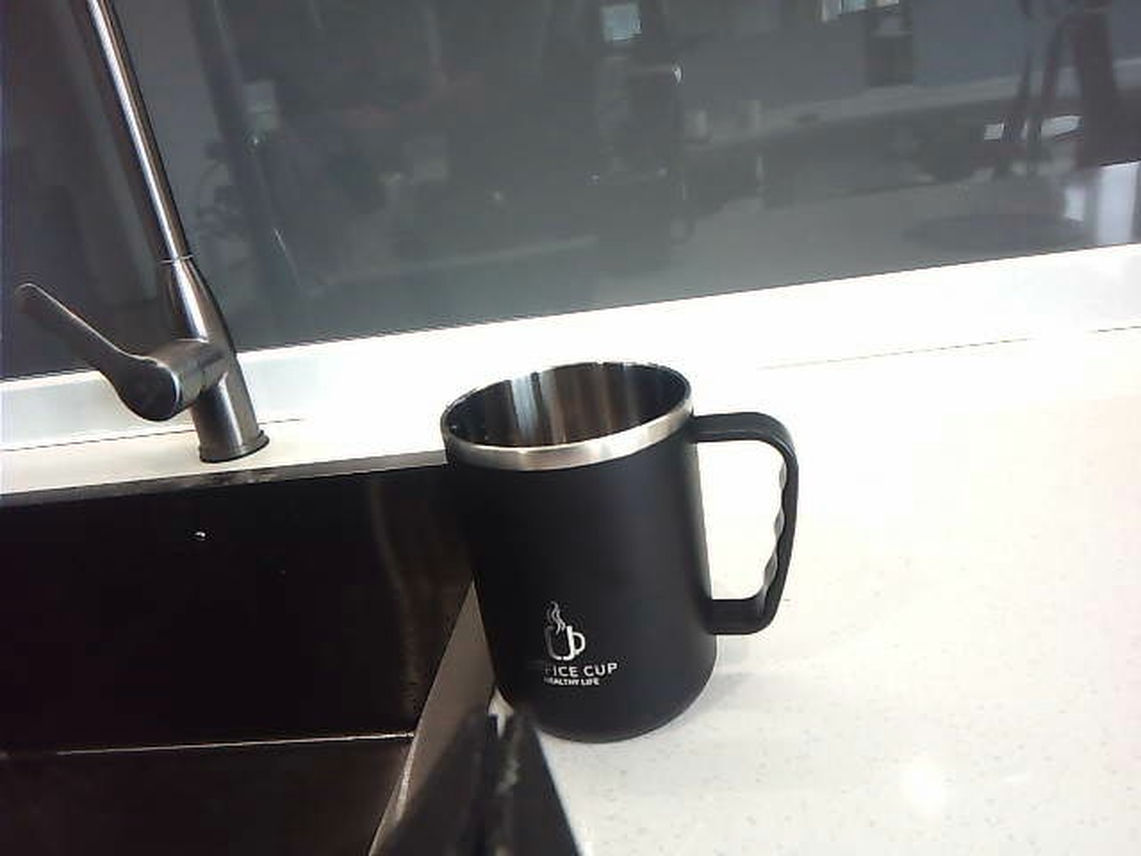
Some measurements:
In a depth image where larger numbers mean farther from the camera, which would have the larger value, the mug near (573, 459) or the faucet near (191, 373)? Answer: the faucet
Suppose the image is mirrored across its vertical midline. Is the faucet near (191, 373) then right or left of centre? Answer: right
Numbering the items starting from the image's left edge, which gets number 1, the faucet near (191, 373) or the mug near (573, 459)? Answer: the faucet
